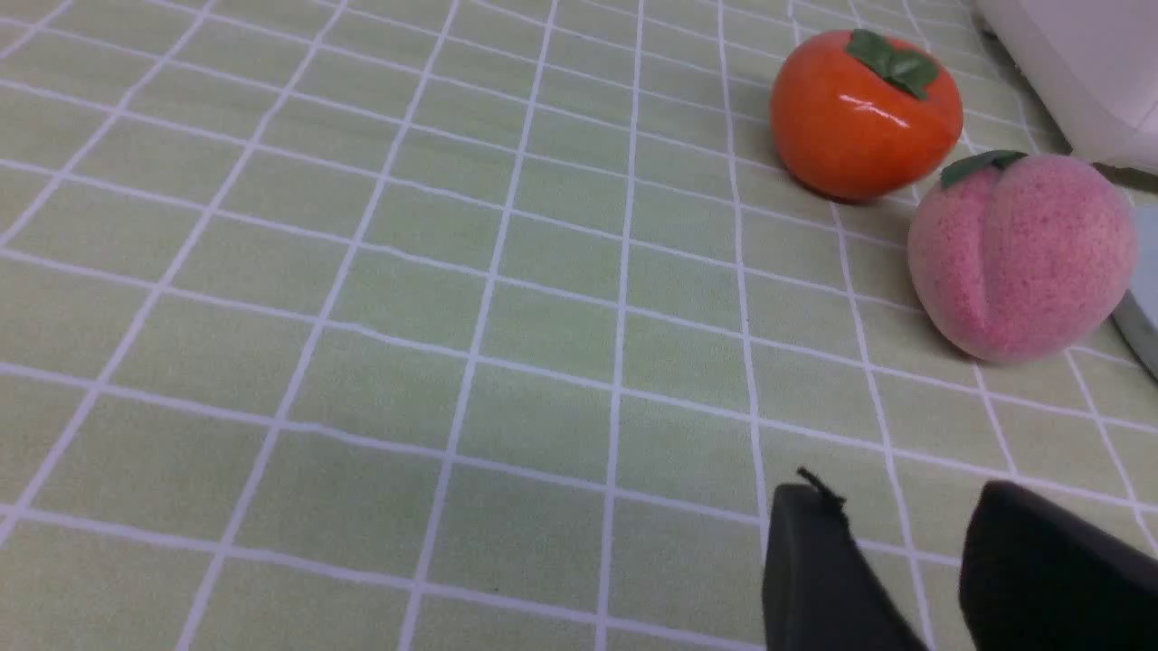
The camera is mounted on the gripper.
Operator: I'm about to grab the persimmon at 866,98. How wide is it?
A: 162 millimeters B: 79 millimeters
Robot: B
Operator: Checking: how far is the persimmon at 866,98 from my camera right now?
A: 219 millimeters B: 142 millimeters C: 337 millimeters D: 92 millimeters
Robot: C
